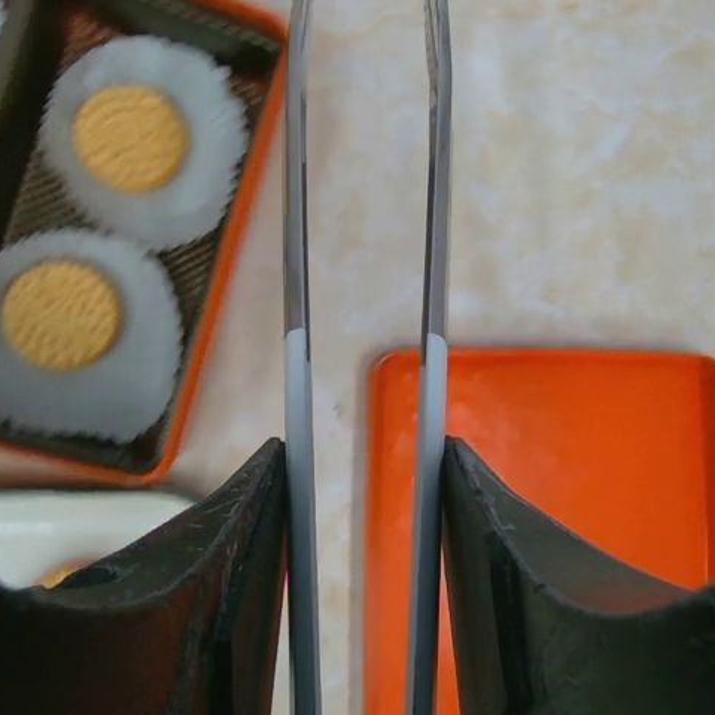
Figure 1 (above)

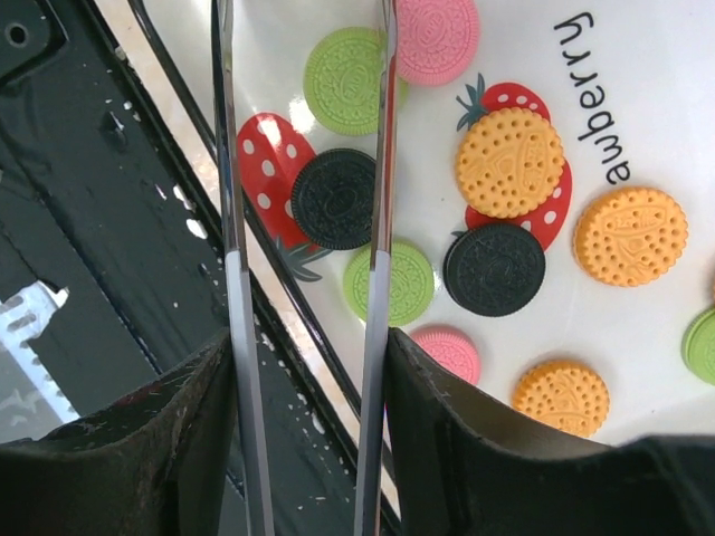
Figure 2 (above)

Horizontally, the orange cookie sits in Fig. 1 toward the left.
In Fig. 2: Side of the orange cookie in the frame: right.
